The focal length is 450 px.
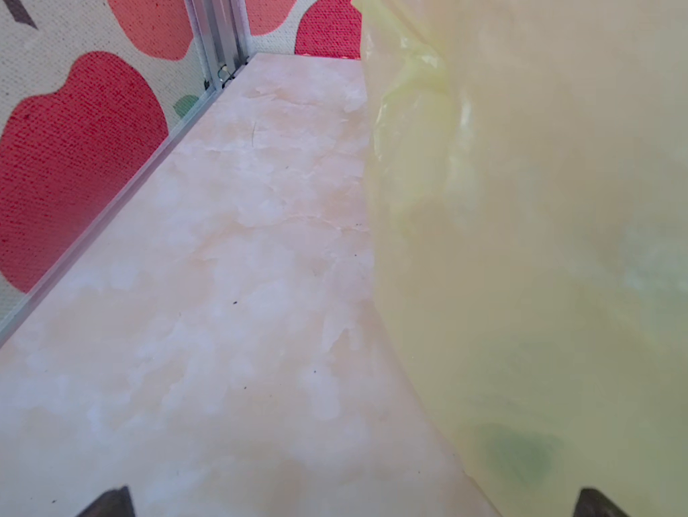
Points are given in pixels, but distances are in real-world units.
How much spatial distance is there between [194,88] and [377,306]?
0.333 metres

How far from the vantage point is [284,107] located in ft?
1.154

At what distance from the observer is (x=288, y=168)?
0.300 meters

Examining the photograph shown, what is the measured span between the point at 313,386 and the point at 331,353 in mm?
17

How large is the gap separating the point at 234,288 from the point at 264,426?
0.242 feet

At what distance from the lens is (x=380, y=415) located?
0.185m

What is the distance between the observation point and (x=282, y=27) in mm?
441

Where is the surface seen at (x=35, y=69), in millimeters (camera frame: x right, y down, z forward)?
(-194, -111, 285)

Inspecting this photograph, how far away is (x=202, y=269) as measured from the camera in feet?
0.803

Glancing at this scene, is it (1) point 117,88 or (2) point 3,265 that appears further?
(1) point 117,88

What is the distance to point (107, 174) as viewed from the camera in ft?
1.163

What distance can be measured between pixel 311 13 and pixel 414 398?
36.5 cm

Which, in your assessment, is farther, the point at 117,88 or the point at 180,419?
the point at 117,88

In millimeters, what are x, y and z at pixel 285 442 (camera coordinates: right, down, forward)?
(-23, 68, 181)

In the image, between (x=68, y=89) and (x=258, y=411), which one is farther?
(x=68, y=89)

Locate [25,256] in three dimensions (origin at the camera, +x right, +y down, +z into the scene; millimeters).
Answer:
(-207, -1, 297)

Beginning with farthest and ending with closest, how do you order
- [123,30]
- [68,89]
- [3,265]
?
[123,30] → [68,89] → [3,265]

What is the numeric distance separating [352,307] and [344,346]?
21 millimetres

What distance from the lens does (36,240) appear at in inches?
11.94

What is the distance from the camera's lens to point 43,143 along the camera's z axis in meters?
0.298

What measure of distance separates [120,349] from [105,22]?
0.244 metres

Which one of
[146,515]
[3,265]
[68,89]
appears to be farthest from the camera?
[68,89]

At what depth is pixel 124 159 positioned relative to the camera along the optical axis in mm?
370
